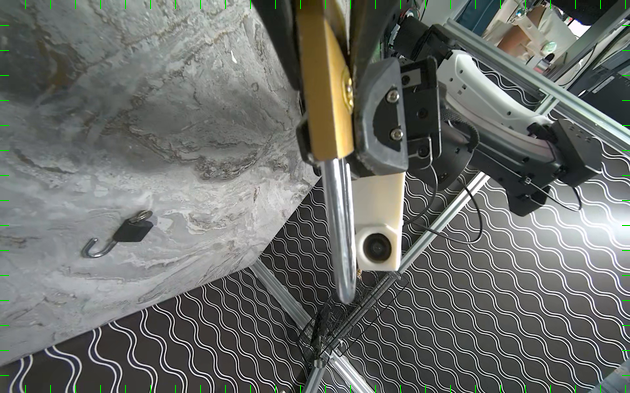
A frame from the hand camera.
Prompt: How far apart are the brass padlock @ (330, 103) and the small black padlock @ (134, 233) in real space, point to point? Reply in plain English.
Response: I'd say 34.1 centimetres.

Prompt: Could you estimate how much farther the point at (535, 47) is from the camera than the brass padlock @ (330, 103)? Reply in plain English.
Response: Around 97.9 centimetres deeper.

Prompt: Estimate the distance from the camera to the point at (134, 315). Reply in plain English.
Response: 46.4 centimetres from the camera.

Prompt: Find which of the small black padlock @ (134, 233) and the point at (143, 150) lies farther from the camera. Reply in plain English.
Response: The small black padlock @ (134, 233) is further.

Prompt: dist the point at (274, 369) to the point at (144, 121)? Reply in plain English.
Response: Best guess: 64.9 centimetres.

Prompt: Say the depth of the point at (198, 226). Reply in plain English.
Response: It's about 40.6 centimetres away.

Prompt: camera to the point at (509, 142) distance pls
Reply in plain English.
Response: I'd estimate 26.7 centimetres.

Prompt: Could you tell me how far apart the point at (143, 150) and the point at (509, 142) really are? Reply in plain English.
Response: That's roughly 42.2 centimetres.

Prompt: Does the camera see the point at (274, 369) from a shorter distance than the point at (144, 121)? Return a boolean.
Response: False

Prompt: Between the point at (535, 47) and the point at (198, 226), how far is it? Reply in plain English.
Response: Somewhere around 156.9 centimetres.

